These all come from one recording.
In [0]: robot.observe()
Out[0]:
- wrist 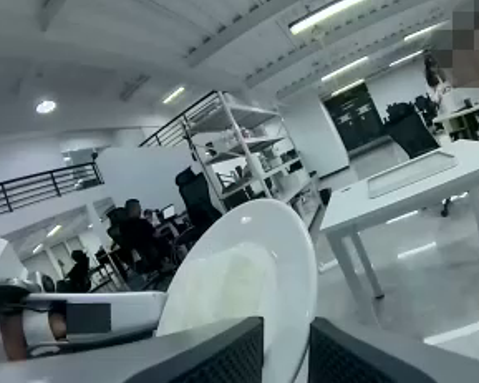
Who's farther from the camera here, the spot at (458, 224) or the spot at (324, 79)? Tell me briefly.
That's the spot at (324, 79).
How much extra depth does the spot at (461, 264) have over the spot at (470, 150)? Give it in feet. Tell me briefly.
1.1 feet more distance.
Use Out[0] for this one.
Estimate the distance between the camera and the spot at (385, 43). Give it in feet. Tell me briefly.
I'd estimate 14.6 feet.
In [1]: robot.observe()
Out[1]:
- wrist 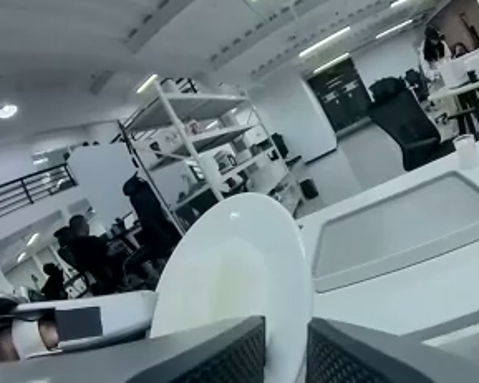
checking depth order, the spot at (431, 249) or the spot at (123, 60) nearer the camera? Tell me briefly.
The spot at (431, 249), by the look of it.
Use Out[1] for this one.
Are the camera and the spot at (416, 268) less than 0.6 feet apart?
No
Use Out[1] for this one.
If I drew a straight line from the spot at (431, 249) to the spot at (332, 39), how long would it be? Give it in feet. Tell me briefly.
Roughly 17.0 feet in a straight line.
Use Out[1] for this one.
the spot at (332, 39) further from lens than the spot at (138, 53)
Yes
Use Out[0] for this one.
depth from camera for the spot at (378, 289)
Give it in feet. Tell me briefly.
Its depth is about 4.1 feet.
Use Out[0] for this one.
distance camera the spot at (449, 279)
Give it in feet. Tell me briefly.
3.3 feet, roughly.
